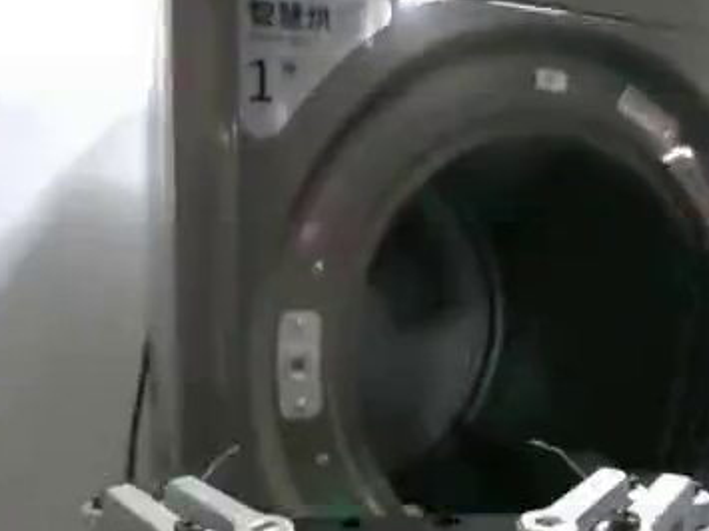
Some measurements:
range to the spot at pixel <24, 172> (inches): 43.3
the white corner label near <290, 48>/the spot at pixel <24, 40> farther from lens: spot at pixel <24, 40>
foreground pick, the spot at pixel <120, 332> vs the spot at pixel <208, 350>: spot at pixel <208, 350>
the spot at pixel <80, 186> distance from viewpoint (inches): 44.5
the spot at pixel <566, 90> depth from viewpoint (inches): 23.6
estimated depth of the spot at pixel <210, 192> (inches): 20.1
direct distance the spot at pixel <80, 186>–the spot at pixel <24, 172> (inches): 3.4
